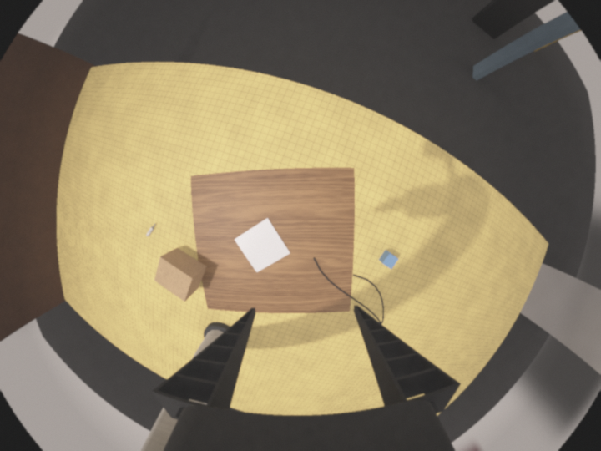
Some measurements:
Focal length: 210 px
How far must the end effector move forward until its tips are level with the tile seen at 262,245?
A. 124.4 centimetres
B. 59.4 centimetres
C. 13.5 centimetres
D. 28.4 centimetres
Answer: D.
What's the forward offset of pixel 308,211 from the fingertips along the tool axis?
A. 41.6 centimetres
B. 19.4 centimetres
C. 28.4 centimetres
Answer: C.
Gripper-frame vertical error to pixel 271,123?
A. 21.6 centimetres down
B. 21.6 centimetres up
Answer: B.
Along the approach vector, what's the offset from the TCP to the box seen at 179,273?
A. 10.6 centimetres
B. 21.7 centimetres
C. 44.7 centimetres
D. 5.1 centimetres
Answer: B.
Under 60 centimetres from my fingertips to the block seen at 388,259?
A. No
B. Yes
Answer: B.
Aligning with pixel 308,211. Lateral correction? Vertical correction?
A. 1.1 centimetres to the right, 3.9 centimetres up
B. 1.1 centimetres to the right, 3.9 centimetres down
Answer: A.
The box seen at 179,273 is on the left or the right of the end effector?
A. left
B. right
Answer: A.
